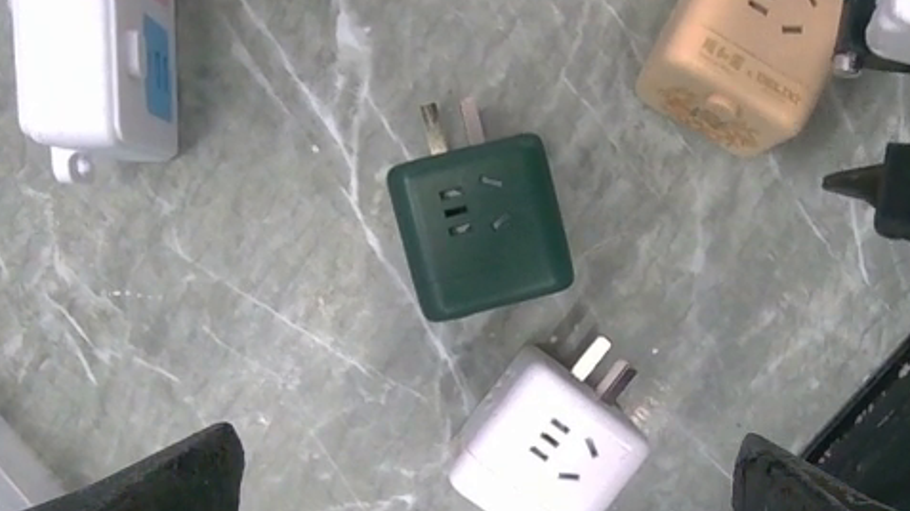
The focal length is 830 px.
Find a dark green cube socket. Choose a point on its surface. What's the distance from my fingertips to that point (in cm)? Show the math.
Where the fingertips would meet: pixel (486, 447), depth ≈ 14.9 cm
Dark green cube socket: pixel (474, 193), depth ≈ 28.7 cm
Ahead = object depth − fingertip depth = 28.7 − 14.9 = 13.8 cm
Right of the fingertips ≈ -1.0 cm
Down from the fingertips ≈ -7.2 cm
Straight-line distance = √(ahead² + right² + down²) = √(13.8² + (-1.0)² + (-7.2)²) = 15.6 cm
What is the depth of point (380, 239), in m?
0.34
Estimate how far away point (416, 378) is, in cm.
35.3
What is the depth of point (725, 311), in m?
0.36
